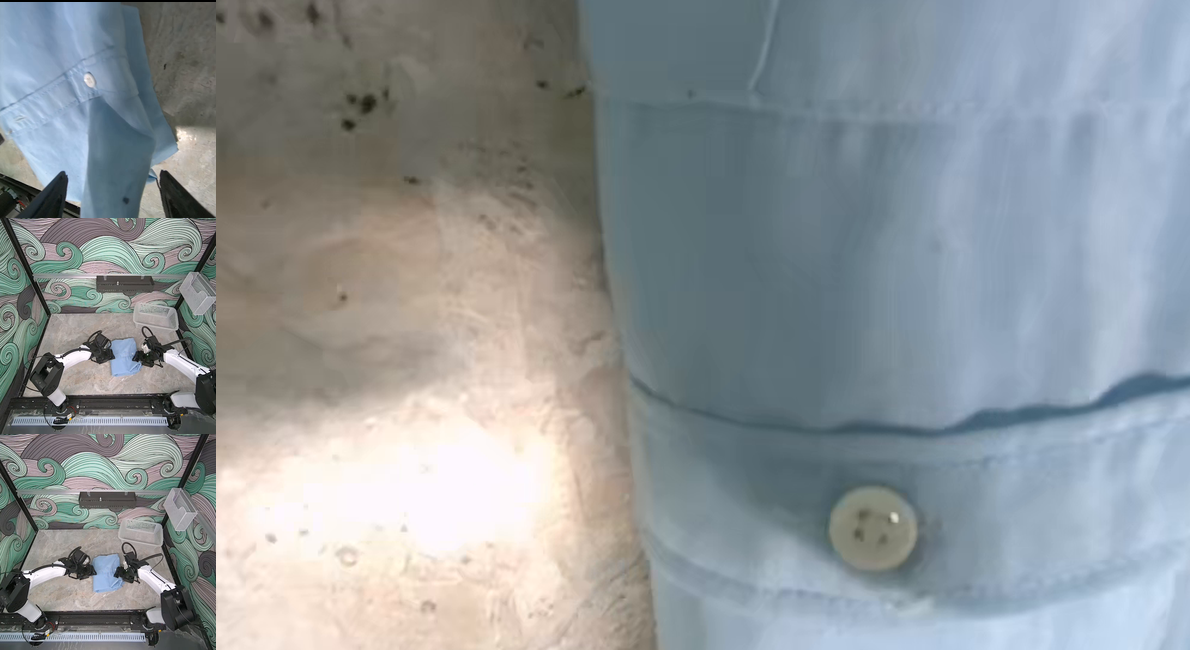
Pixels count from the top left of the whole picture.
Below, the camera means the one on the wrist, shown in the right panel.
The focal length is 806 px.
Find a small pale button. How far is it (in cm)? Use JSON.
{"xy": [872, 526], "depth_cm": 11.3}
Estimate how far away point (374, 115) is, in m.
0.116
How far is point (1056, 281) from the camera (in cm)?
10.5
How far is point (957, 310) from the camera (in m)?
0.103
